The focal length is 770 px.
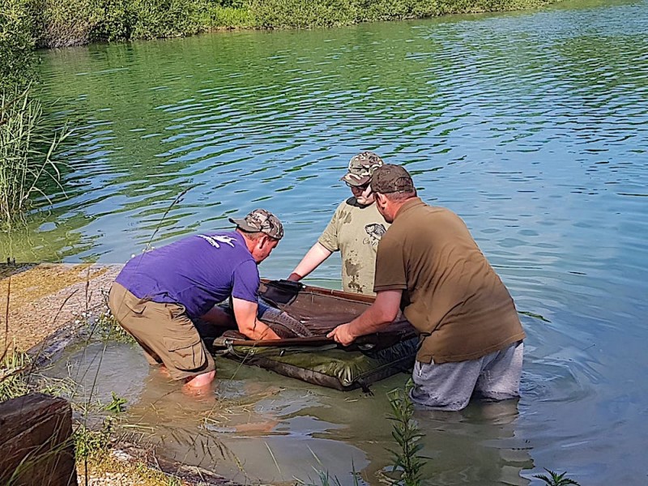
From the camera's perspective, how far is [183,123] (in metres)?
20.6

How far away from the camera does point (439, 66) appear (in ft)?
91.5

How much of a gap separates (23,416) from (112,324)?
476cm

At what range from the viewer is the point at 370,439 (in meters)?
5.37

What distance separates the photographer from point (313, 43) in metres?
40.9

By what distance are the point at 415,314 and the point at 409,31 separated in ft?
130

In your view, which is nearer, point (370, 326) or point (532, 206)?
point (370, 326)

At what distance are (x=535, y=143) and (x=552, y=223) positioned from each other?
508 cm

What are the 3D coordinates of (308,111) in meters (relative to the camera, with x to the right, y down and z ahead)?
(-0.44, -3.67, 21.45)

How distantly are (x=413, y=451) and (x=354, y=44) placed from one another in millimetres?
36816

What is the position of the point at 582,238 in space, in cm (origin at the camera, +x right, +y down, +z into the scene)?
(337, -6, 1002)

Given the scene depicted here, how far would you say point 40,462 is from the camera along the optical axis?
9.07ft

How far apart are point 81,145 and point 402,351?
14353 millimetres

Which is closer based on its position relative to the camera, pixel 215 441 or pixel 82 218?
pixel 215 441

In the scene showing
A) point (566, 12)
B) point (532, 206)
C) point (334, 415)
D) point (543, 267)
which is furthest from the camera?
point (566, 12)

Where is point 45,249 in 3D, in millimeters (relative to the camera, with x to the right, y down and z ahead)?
(-4045, 88, 11180)

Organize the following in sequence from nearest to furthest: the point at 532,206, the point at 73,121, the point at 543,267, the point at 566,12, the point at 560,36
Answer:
the point at 543,267 → the point at 532,206 → the point at 73,121 → the point at 560,36 → the point at 566,12

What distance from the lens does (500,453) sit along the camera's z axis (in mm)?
5168

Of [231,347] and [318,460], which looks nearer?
[318,460]

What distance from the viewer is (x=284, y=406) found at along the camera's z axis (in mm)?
5953

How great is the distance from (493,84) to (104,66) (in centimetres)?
2086

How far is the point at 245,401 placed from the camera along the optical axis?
6055 millimetres

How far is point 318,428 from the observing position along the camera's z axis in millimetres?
5613
